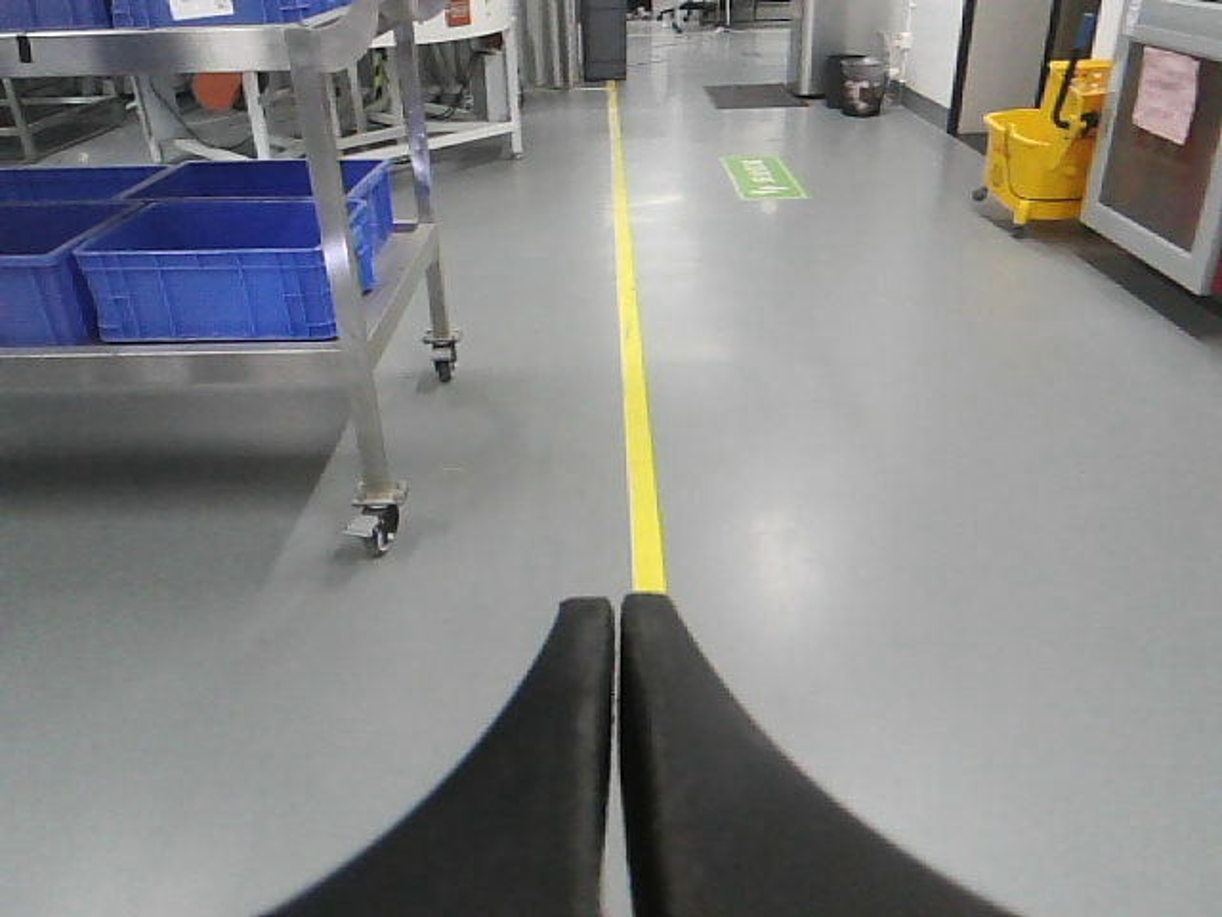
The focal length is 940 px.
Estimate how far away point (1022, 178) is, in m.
3.195
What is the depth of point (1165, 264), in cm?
265.1
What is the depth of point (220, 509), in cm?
186.5
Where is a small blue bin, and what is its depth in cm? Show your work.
Location: (188, 268)
Opposite edges: (85, 272), (325, 269)
Size in the image = sqrt((325 - 85)^2 + (272 - 269)^2) = 240 px
Actual size: about 40.2 cm
Depth = focal length * actual size / size in the image = 940 * 40.2 / 240 = 157.4 cm
